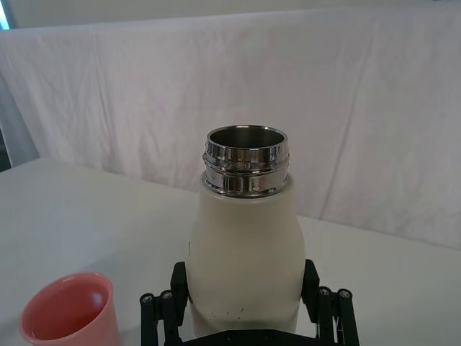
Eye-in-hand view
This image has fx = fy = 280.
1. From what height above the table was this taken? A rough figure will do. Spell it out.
Twenty-seven centimetres
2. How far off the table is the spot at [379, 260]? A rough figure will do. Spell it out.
Zero centimetres
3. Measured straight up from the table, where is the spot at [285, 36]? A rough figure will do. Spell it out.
Twenty-seven centimetres
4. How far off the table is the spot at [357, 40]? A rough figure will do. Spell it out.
Twenty-six centimetres
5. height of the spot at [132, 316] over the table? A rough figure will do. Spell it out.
Zero centimetres
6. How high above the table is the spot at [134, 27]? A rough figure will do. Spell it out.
Twenty-nine centimetres
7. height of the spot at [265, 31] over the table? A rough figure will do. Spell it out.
Twenty-eight centimetres
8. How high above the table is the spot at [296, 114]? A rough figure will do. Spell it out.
Fifteen centimetres
